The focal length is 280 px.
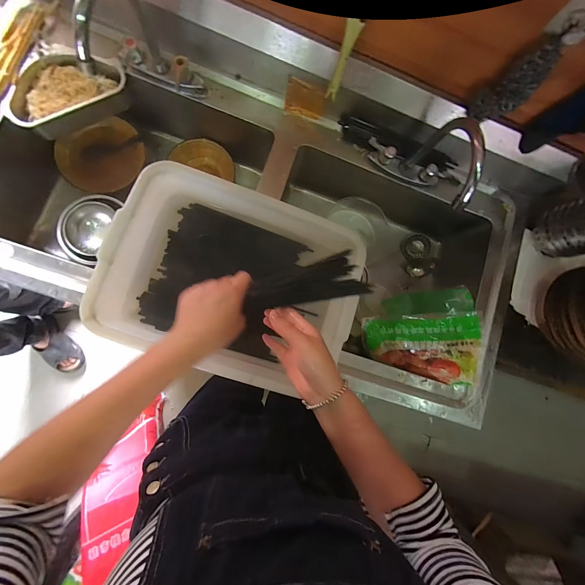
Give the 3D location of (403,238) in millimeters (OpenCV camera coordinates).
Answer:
(322, -157, 827)

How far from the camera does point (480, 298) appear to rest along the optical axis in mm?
644

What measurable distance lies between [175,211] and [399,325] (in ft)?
1.691

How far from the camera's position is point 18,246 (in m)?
0.516

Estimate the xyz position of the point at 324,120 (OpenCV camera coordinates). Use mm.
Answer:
(70, -382, 630)

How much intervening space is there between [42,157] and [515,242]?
1.107 metres

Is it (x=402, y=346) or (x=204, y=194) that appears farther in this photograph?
(x=402, y=346)

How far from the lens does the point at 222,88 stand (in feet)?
1.969

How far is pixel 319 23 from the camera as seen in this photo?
0.528 metres

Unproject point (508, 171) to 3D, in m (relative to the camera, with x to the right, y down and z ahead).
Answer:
(0.518, -0.292, 0.680)

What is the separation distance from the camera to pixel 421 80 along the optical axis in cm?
52.5

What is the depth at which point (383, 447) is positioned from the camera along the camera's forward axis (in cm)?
31.3

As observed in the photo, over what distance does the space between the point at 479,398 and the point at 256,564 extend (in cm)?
59.8

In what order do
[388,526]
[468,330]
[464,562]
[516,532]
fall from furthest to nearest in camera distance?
[516,532] > [468,330] > [388,526] > [464,562]

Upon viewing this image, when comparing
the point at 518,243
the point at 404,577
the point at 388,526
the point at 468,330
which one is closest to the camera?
the point at 404,577

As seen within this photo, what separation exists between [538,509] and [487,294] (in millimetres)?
1342

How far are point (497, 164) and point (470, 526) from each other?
3.852 feet

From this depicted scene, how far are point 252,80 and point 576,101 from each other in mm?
582

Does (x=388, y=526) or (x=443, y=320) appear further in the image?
(x=443, y=320)

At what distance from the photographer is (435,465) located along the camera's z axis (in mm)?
1528

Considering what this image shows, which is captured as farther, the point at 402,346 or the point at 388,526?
the point at 402,346

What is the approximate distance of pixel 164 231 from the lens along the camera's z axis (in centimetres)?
53.9

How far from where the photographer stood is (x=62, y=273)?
1.726ft
